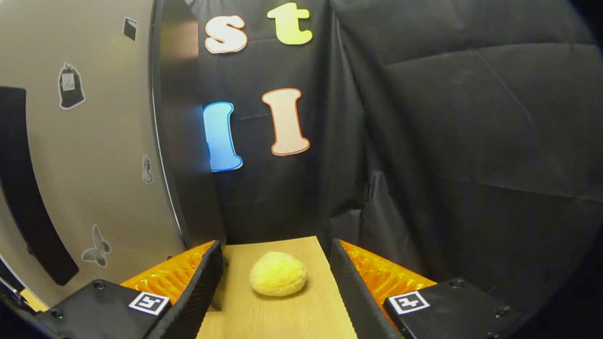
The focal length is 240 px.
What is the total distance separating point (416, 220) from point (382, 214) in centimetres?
18.6

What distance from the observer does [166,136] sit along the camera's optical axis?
330 mm

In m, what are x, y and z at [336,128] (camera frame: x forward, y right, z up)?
(0.965, 0.155, 0.200)

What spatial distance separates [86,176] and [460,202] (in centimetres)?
75.8

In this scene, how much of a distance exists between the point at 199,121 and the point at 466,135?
72.0cm

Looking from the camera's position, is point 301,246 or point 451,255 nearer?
point 451,255

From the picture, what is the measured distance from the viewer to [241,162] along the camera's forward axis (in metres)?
0.86

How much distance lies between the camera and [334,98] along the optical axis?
94.6 centimetres

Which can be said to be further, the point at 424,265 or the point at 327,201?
the point at 327,201

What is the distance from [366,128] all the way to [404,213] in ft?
1.39

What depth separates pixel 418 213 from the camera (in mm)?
701

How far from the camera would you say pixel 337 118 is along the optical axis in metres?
0.96

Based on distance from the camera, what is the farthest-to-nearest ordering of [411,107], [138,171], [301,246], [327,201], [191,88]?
[327,201] → [301,246] → [411,107] → [191,88] → [138,171]

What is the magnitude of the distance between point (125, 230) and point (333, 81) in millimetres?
971

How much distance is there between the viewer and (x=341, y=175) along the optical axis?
0.98 metres

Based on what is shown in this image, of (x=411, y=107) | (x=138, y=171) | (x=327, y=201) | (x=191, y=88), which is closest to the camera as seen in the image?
(x=138, y=171)

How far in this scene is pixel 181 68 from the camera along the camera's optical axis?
0.41 m

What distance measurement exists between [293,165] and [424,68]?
65.5 centimetres

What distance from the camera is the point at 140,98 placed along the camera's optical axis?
0.27 m

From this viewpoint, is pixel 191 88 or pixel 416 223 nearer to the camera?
pixel 191 88

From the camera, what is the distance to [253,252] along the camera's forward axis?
784 millimetres

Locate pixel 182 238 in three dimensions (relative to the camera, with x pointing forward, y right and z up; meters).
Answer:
(0.369, -0.216, -0.153)

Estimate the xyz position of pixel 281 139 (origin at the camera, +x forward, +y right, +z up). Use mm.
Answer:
(929, -80, 139)
